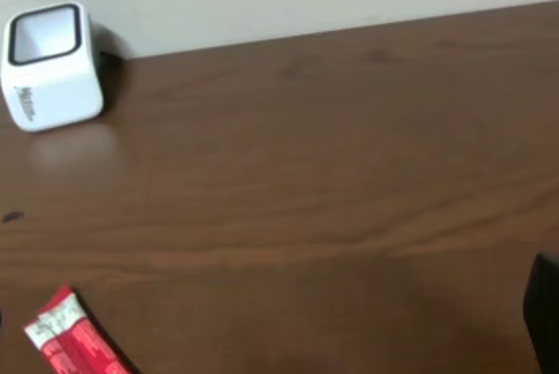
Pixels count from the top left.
In the tool frame, what's the up-or-down component of the offset to the glare-washed red packet from the tool axis in inches? Return JSON. Positive means up. Answer: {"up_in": -6.1}
Distance from the jaw tips to the glare-washed red packet along the approach axis in inches? Return JSON. Answer: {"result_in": 4.5}
What's the lateral misalignment of the glare-washed red packet relative to the jaws in inches? Return JSON. Use signs: + is left. Answer: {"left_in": 3.2}
